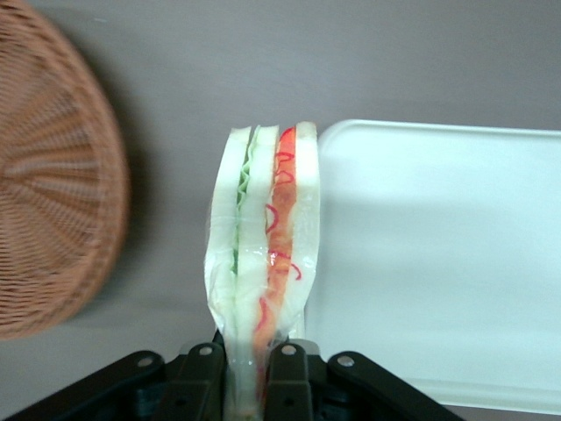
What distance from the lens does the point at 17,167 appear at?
30.2 centimetres

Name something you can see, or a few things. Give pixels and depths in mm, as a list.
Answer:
- tray (456, 264): 312 mm
- basket (53, 202): 308 mm

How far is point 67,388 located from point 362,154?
26.0 centimetres

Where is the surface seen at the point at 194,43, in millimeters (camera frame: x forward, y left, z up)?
(286, 75, 145)

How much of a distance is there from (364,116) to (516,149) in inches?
5.21

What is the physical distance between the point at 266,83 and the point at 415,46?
0.413 feet

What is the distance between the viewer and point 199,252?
0.324 metres

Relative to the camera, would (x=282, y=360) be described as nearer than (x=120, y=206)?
Yes

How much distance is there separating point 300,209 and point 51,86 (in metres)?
0.269

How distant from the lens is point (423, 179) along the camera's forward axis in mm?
297

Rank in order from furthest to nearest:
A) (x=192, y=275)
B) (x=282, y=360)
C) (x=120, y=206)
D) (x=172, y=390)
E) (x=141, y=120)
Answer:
(x=192, y=275)
(x=141, y=120)
(x=120, y=206)
(x=282, y=360)
(x=172, y=390)

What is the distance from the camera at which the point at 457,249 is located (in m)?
0.309

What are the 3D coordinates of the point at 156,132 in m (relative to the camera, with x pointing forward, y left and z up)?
(0.302, 0.113, 0.073)

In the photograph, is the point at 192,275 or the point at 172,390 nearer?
the point at 172,390

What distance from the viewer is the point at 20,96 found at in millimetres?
289

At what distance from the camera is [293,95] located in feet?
0.953

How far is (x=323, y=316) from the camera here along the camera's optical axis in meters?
0.331

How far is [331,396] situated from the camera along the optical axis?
105 millimetres
